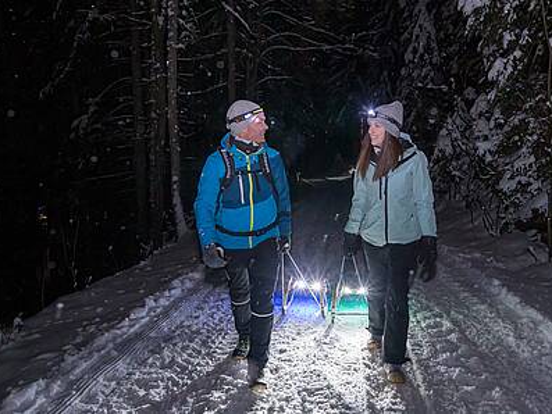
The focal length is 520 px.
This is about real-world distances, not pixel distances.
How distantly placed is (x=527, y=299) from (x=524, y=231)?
435 cm

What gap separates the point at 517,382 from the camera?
4348mm

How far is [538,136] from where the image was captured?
978cm

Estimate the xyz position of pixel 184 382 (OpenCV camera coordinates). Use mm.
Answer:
(-831, 1607, 4812)

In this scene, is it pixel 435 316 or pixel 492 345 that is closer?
pixel 492 345

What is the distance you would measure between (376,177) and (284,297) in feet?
9.89

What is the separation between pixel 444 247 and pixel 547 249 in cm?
229

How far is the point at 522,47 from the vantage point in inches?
376

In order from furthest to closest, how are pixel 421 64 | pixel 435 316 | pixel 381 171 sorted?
pixel 421 64
pixel 435 316
pixel 381 171

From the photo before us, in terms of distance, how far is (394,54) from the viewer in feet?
75.5

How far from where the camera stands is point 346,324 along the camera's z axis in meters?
6.22

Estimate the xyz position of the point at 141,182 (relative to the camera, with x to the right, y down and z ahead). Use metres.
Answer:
(-4.86, -0.88, 19.26)

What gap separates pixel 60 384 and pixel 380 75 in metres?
23.5

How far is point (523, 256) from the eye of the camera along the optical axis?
29.1 ft

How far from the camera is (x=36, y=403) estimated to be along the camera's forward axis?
4.37m

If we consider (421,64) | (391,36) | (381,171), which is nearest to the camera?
(381,171)

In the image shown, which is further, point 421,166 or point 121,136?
point 121,136

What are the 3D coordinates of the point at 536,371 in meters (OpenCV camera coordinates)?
(2.35, 1.49, 4.49)

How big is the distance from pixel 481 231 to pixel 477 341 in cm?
710

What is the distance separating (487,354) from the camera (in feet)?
16.3

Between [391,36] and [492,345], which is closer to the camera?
[492,345]

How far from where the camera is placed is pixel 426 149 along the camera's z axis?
19375 millimetres

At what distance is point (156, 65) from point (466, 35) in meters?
9.06
